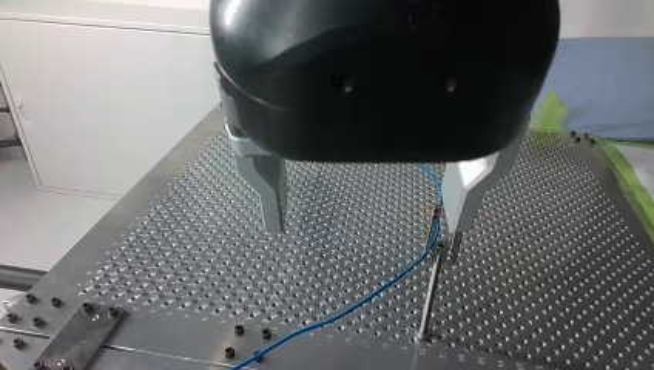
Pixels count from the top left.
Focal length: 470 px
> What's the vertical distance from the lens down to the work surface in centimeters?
39.6
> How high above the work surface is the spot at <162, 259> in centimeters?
0.0
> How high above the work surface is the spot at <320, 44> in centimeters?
37.6
